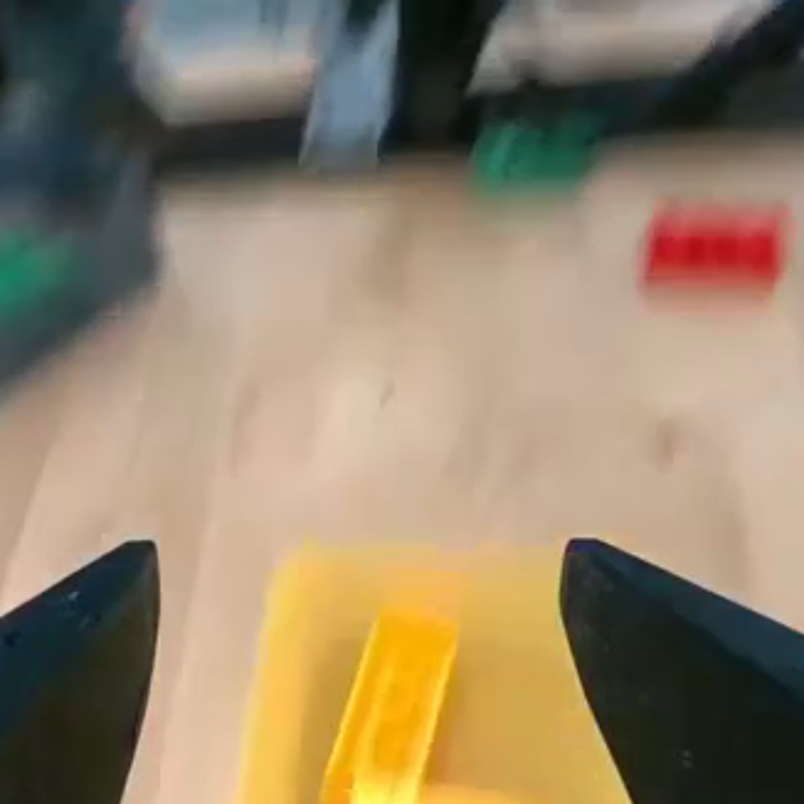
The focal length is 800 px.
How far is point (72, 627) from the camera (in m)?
0.078
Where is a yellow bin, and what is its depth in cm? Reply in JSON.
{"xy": [516, 748], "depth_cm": 29.2}
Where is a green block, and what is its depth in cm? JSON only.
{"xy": [35, 270], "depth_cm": 41.8}
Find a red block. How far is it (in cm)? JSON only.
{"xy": [713, 245], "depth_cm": 39.0}
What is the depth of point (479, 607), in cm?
29.1
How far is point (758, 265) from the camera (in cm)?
38.6
